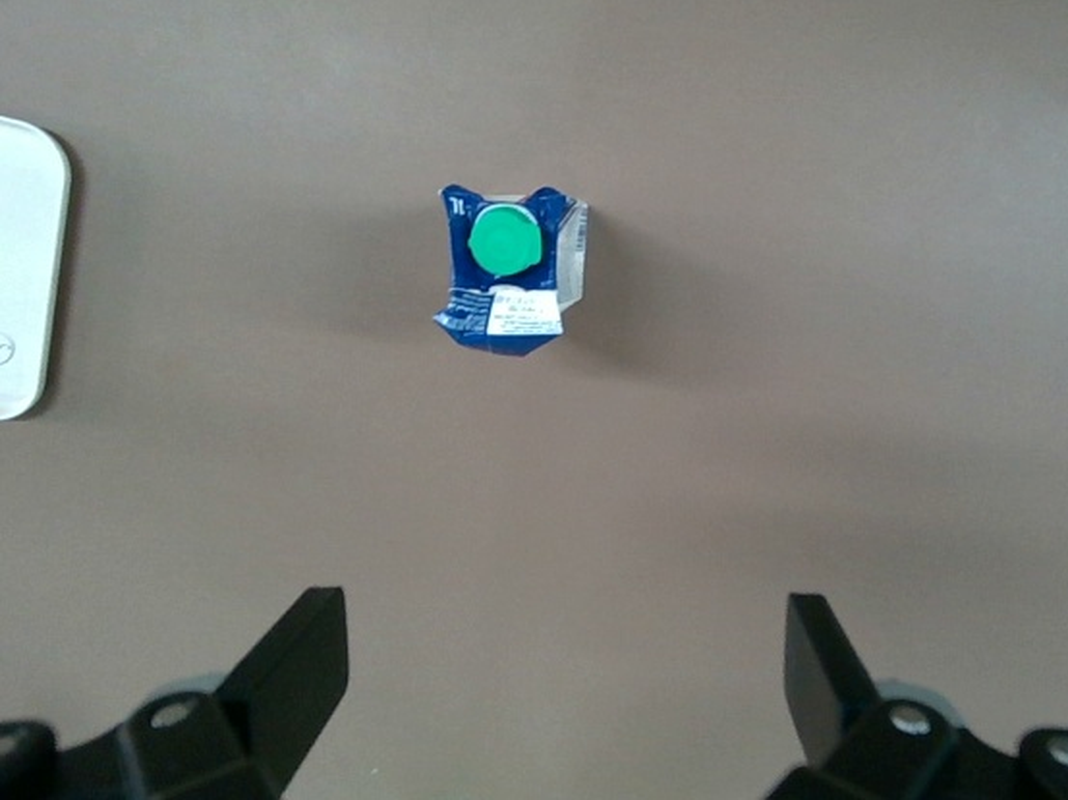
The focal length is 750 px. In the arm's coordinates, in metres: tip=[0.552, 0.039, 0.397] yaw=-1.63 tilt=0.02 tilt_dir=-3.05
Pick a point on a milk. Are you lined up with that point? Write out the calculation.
Milk: pixel (506, 269)
Where the gripper would land: (602, 349)
Offset right in the picture ≈ -0.041 m
Offset up in the picture ≈ 0.067 m
Picture right, in the arm's axes = (cos(yaw), sin(yaw)) = (cos(-1.63), sin(-1.63)) = (-0.059, -0.998)
Picture up, in the arm's axes = (-sin(yaw), cos(yaw)) = (0.998, -0.059)
Move = offset right · picture right + offset up · picture up = -0.041 · (-0.059, -0.998) + 0.067 · (0.998, -0.059) = (0.069, 0.037) m
Target = tip + move = (0.552, 0.039) + (0.069, 0.037) = (0.621, 0.076) m
Distance to move = √(0.069² + 0.037²) = 0.078 m
Lined up (within 0.02 m)? 0.078 ≥ 0.02, so no
